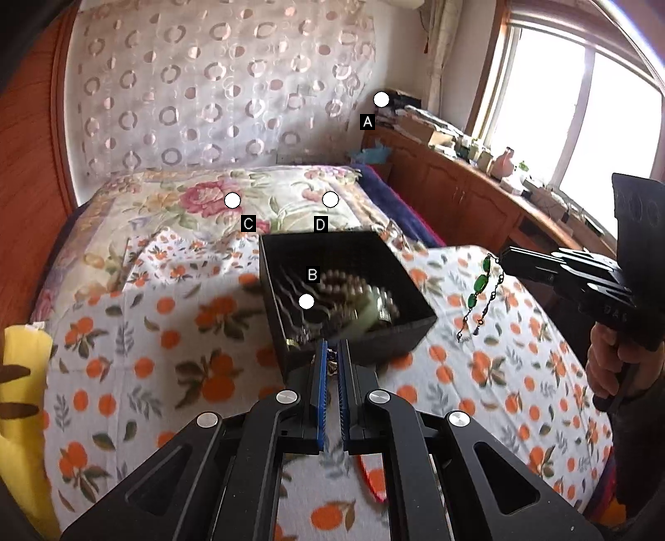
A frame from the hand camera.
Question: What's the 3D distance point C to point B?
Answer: 32.4 inches

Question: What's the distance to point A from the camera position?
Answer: 68.9 inches

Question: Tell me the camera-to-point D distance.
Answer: 40.8 inches

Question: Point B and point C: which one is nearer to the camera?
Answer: point B

